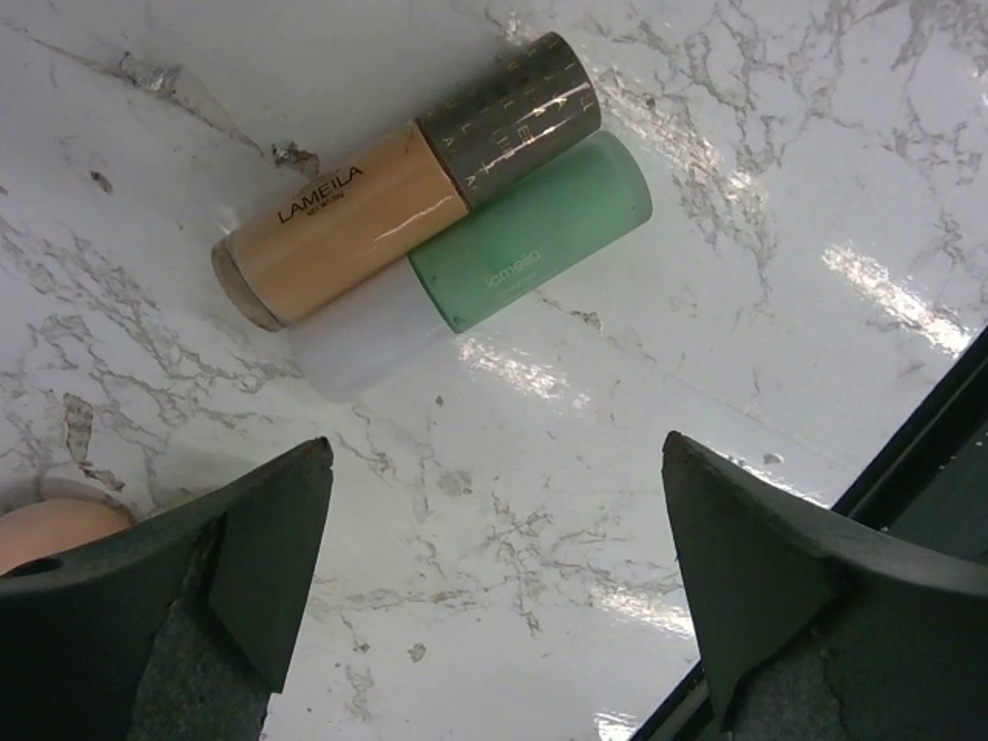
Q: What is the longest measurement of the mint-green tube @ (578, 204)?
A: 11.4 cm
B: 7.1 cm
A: B: 7.1 cm
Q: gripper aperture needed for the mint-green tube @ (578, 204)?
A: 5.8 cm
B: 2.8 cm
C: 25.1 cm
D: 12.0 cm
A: B: 2.8 cm
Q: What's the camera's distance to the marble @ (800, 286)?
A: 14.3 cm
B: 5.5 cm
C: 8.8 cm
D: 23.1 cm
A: D: 23.1 cm
